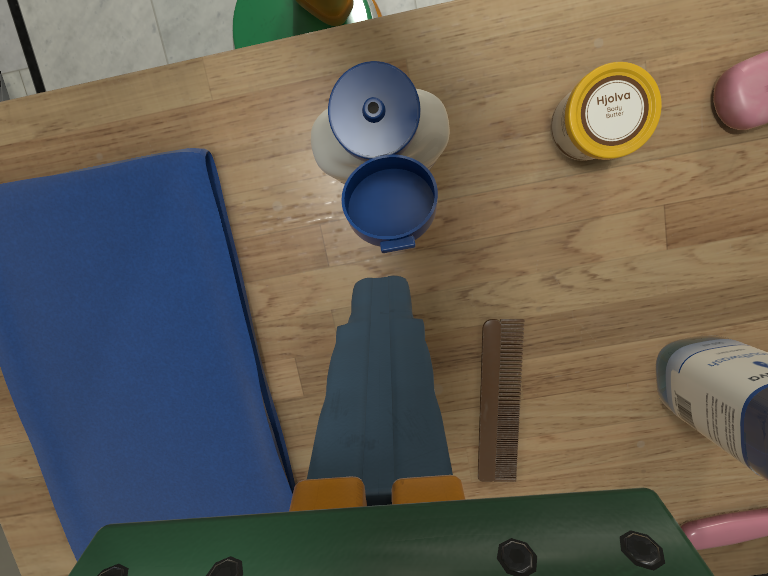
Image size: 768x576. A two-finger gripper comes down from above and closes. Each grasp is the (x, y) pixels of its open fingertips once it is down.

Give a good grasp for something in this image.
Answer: [[576, 67], [611, 170]]

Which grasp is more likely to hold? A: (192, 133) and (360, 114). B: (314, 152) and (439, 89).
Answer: B

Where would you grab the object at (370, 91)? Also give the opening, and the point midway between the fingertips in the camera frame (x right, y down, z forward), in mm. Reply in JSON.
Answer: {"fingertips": [[324, 173], [445, 151]], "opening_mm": 59, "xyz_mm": [0, -60, 196]}

